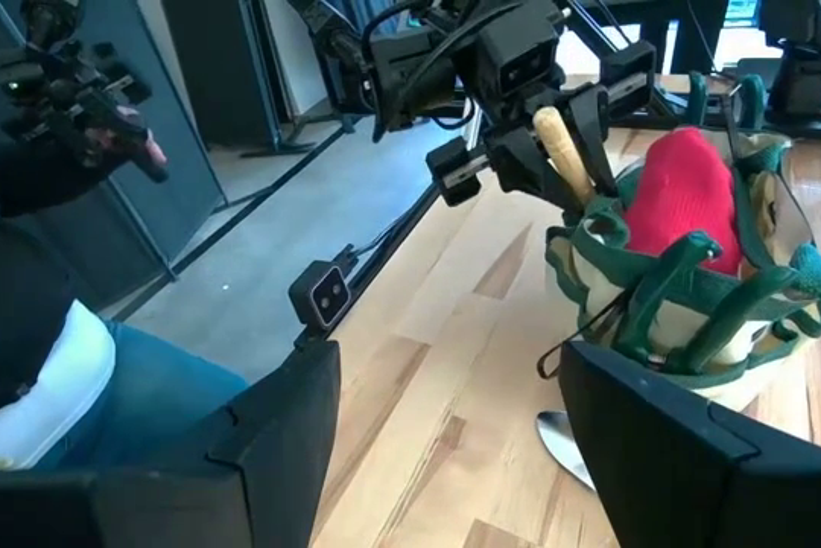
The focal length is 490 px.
Suppose the wooden handle near <549, 124> gets flicked horizontally so it leaves the picture as soon as possible. Does it go left or right?
Answer: right
Which half of the photo could be discarded by mistake without losing the wooden handle near <549, 124>, right or left?
Answer: left
